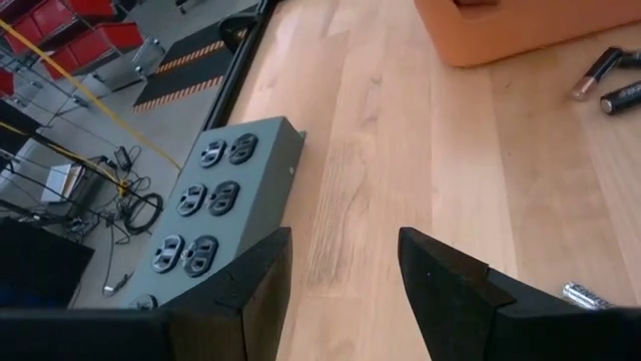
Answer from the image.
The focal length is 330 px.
1. Suppose this picture is shown in an ordinary, unmirrored preview. Does the small silver battery at (577,294) appear on the left or right side of the grey power strip?
Right
2. If a vertical line through the gripper splits the frame and I delete the piece lacking the grey power strip, is it the left or right piece that gets deleted?
Right
3. Suppose the picture is drawn on a screen starting at its top row. Which shows up first, the small silver battery at (577,294) or the grey power strip?
The grey power strip
4. If the small silver battery at (577,294) were removed, would the number of items to the right of the gripper, from the camera's view, go down?
Yes
